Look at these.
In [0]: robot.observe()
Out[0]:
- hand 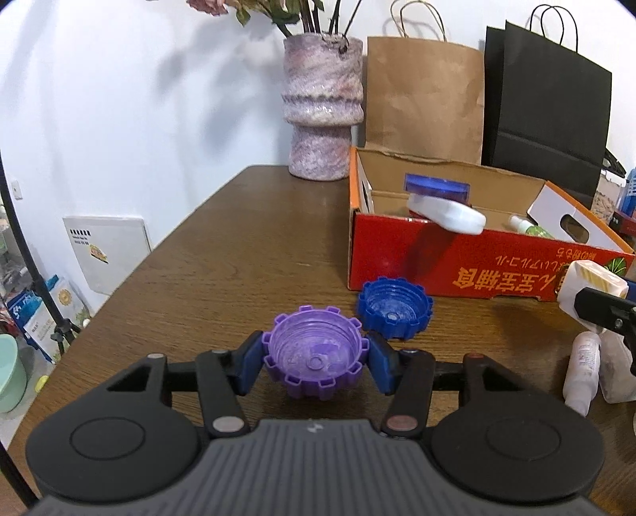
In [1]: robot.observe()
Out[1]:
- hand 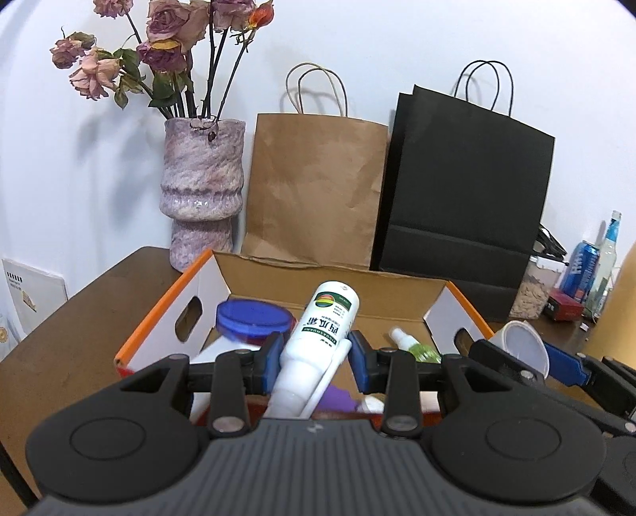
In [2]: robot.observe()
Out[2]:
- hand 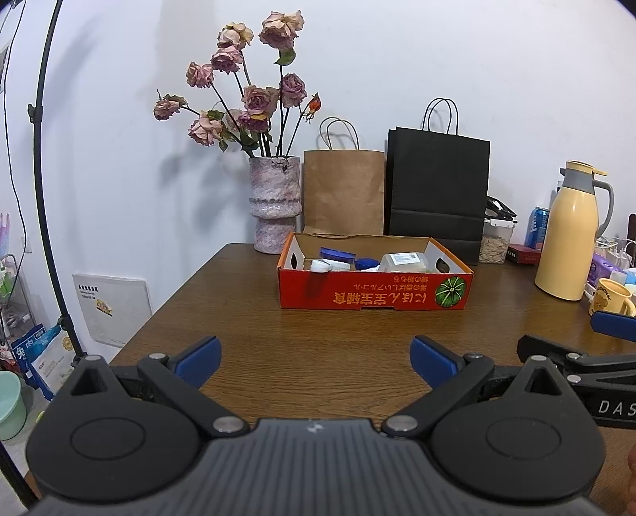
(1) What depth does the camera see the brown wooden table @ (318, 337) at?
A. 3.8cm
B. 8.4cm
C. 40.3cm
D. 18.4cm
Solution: C. 40.3cm
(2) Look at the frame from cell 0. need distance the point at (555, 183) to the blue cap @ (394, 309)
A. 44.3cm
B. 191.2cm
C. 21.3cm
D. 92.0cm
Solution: A. 44.3cm
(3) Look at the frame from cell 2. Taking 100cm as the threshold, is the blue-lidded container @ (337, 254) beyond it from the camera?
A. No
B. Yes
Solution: A. No
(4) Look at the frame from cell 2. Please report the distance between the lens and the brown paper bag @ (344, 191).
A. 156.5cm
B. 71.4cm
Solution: B. 71.4cm
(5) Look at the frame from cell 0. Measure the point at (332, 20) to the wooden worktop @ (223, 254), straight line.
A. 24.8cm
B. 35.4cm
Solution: B. 35.4cm
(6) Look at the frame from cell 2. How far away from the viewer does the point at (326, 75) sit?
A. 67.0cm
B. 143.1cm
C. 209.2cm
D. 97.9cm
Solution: A. 67.0cm
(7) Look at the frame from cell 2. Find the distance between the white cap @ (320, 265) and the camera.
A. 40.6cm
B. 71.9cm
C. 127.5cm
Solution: A. 40.6cm
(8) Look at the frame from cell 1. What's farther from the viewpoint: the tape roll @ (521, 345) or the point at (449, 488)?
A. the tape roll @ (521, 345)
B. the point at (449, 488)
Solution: A. the tape roll @ (521, 345)
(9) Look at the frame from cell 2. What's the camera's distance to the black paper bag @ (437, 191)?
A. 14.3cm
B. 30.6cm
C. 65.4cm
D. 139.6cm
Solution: C. 65.4cm
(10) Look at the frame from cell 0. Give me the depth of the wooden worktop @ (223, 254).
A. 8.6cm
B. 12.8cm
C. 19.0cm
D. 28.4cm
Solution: D. 28.4cm
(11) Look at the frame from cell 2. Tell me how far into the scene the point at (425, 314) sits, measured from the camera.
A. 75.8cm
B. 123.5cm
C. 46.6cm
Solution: C. 46.6cm
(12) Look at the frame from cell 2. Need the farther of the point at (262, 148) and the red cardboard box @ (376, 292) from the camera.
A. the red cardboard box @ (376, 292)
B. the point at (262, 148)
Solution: B. the point at (262, 148)
